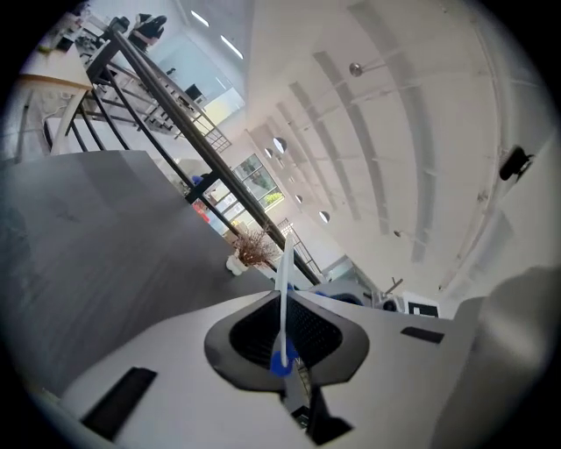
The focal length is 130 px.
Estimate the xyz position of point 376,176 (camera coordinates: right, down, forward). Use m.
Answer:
(2.526, -1.306, 2.912)

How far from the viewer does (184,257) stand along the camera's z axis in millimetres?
405

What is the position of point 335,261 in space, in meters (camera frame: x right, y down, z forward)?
(2.080, 1.340, 4.706)

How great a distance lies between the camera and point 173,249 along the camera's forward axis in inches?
14.81

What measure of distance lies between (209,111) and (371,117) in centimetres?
482.5

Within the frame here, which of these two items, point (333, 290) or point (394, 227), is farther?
point (394, 227)

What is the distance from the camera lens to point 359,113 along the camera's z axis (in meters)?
2.094

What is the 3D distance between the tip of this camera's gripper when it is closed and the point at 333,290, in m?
0.077

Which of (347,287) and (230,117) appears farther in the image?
(230,117)

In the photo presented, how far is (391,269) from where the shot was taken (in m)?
3.278

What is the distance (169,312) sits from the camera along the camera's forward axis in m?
0.239

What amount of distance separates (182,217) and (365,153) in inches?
151.71

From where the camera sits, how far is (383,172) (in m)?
2.630

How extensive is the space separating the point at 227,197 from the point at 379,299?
6627mm

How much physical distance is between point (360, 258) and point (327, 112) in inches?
180.85

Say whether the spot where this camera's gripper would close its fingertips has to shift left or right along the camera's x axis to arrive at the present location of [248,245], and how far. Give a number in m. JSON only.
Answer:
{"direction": "left", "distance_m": 0.150}

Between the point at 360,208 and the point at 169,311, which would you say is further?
the point at 360,208

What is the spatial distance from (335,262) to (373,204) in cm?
246.5

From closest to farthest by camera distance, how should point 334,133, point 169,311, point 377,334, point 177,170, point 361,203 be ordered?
point 377,334
point 169,311
point 177,170
point 334,133
point 361,203

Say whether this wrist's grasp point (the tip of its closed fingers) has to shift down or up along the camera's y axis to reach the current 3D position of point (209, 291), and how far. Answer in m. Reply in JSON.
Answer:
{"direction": "down", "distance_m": 0.179}

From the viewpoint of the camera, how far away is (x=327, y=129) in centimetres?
324.7

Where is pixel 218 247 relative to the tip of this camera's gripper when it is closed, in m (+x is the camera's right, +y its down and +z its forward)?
(-0.319, 0.055, 0.521)

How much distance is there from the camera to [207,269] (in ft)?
1.542

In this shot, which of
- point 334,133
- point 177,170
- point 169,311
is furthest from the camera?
point 334,133

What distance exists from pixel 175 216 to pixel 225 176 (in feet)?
1.111

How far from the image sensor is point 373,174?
9.636ft

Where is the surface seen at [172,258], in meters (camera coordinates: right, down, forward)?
(-0.350, 0.104, 0.355)
